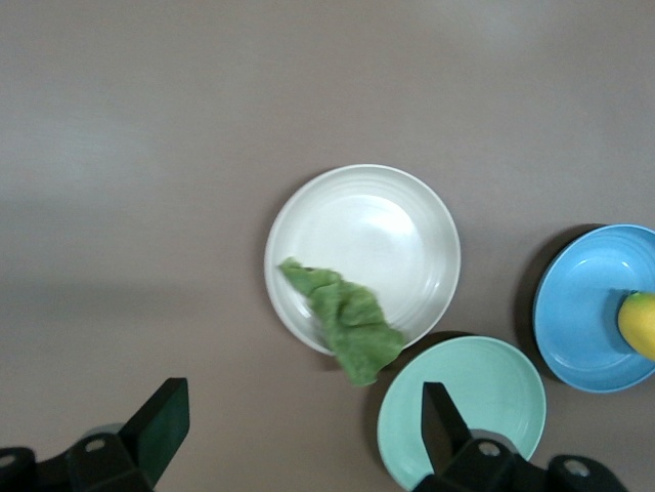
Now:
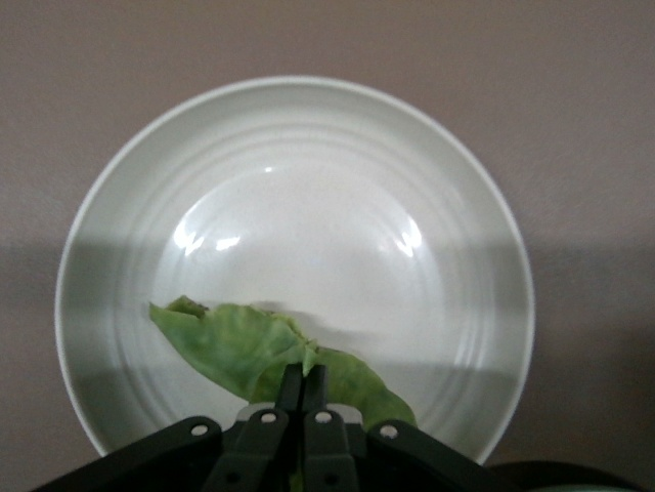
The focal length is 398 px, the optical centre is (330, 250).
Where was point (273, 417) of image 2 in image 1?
on the gripper
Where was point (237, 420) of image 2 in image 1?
on the gripper
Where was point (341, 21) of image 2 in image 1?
[390, 132]
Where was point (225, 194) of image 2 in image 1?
[334, 207]
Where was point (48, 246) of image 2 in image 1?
[247, 225]
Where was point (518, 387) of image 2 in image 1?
[450, 295]
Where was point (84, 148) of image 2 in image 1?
[268, 180]
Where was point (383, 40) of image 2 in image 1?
[407, 142]
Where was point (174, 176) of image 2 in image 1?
[315, 199]
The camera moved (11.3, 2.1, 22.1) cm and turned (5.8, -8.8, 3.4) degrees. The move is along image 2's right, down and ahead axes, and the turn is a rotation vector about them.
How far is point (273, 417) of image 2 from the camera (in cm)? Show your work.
In image 1: it moves with the camera, so can't triangulate
Depth by eye ≈ 11.9 cm
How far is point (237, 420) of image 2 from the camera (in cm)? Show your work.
In image 1: it moves with the camera, so can't triangulate
Depth by eye ≈ 12.3 cm
